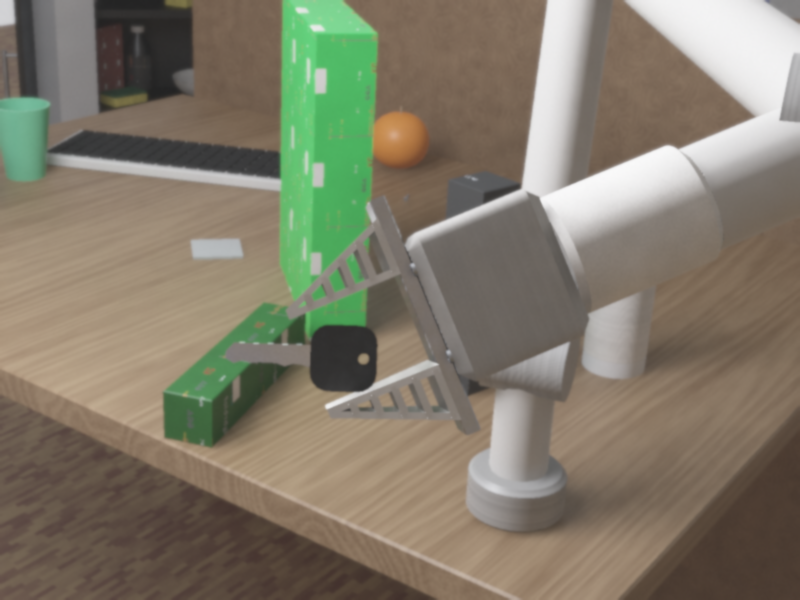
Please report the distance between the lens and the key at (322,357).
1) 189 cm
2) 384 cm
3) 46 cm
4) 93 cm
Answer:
3
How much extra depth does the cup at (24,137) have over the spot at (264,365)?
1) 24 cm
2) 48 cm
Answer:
2
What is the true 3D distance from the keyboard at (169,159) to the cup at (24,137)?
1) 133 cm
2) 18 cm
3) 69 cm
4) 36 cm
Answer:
2
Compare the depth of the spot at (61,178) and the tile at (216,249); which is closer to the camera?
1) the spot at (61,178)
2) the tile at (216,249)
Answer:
2
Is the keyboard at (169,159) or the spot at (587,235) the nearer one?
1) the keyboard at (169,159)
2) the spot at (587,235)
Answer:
2
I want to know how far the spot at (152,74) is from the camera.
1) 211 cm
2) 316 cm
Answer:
2
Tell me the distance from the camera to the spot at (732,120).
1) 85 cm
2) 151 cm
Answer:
2
